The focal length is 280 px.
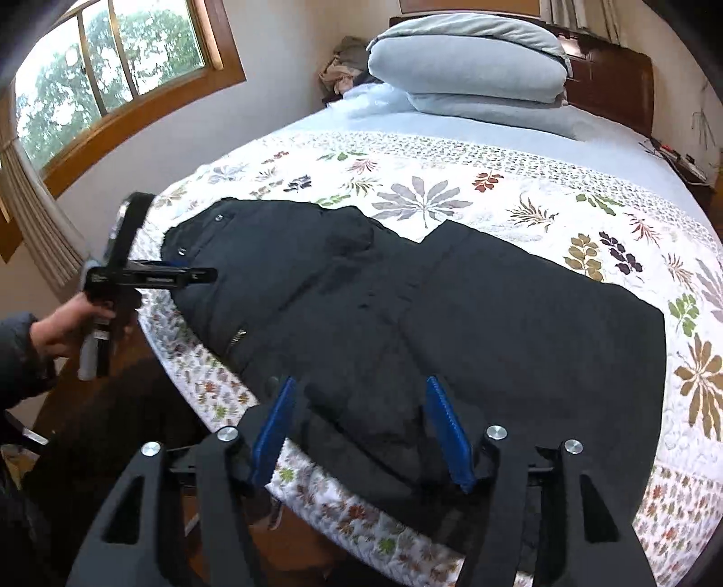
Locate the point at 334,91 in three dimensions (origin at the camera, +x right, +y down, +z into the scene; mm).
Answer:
(-200, -1609, 1605)

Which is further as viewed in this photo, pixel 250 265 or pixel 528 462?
pixel 250 265

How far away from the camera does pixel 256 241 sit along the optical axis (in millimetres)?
337

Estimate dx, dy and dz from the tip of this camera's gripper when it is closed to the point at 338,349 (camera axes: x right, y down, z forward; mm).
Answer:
(-21, -2, 105)

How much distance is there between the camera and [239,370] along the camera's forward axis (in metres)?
0.25

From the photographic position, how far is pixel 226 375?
271 millimetres

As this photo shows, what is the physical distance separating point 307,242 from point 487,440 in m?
0.28

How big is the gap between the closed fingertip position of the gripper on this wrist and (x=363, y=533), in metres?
0.13

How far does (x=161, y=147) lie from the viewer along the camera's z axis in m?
1.00

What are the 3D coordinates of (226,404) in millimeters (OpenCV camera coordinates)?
(-139, 100, 251)

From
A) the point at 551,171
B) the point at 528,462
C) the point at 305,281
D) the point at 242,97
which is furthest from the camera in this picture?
the point at 242,97

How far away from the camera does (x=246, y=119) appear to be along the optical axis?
52.16 inches

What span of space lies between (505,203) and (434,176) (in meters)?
0.17

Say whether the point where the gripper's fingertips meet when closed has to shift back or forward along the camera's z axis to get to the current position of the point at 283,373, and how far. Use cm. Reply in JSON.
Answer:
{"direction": "forward", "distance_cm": 10.2}

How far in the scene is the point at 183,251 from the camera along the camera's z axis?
14.84 inches

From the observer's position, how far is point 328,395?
21.0 cm

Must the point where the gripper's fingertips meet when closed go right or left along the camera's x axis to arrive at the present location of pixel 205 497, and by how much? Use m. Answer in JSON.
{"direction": "left", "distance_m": 0.039}

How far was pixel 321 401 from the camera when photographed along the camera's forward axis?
0.688ft

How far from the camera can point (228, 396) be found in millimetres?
256

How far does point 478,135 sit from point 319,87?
165.8cm

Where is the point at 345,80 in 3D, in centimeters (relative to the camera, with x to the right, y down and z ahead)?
(-11.7, -159.8, 147.5)

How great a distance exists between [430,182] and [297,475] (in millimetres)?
503

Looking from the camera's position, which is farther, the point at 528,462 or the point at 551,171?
the point at 551,171

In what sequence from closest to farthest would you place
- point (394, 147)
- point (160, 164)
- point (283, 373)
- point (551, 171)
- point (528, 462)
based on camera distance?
point (528, 462)
point (283, 373)
point (551, 171)
point (394, 147)
point (160, 164)

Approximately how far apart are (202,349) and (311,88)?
6.853 feet

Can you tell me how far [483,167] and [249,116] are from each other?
1.55m

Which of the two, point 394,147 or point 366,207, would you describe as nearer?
point 366,207
